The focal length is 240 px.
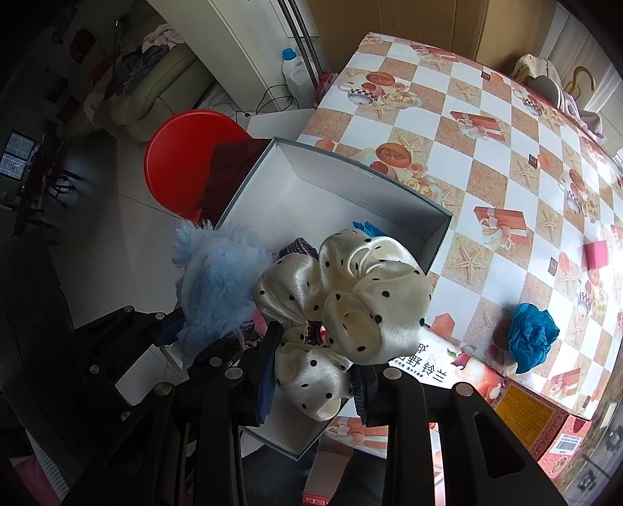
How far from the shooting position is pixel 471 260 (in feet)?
0.86

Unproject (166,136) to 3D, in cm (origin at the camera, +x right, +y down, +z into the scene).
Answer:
(-38.2, -33.7, 46.9)

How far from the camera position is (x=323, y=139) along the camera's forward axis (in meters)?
0.33

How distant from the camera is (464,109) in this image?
0.923 feet

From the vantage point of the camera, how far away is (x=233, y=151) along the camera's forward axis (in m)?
0.60

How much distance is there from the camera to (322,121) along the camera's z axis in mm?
333

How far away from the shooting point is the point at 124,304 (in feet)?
3.69

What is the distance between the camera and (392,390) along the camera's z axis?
7.1 cm

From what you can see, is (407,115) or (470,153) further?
(407,115)

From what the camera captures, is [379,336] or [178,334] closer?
[379,336]

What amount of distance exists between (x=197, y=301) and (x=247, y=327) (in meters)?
0.03

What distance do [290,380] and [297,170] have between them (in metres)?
0.27

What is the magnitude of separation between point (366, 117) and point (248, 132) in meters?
0.66

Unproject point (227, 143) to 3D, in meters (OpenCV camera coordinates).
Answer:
(-0.245, -0.350, 0.589)

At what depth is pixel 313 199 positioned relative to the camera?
1.042ft

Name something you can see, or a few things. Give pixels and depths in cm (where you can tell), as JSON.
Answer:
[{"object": "bright blue scrunchie", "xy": [532, 337]}, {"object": "tablecloth", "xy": [487, 128], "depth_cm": 26.9}, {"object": "cream polka-dot scrunchie", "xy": [343, 304], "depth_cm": 8.8}]

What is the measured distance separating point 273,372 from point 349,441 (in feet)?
0.88

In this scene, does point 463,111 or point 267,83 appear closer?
point 463,111
